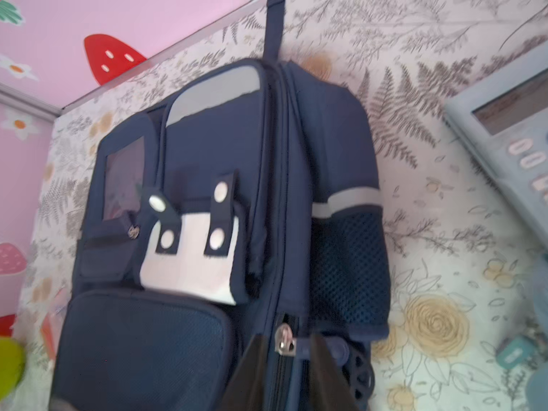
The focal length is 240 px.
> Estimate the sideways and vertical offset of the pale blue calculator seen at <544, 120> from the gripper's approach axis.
Move the gripper 157 mm right and 67 mm up.
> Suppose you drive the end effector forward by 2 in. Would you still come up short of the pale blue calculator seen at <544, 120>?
yes
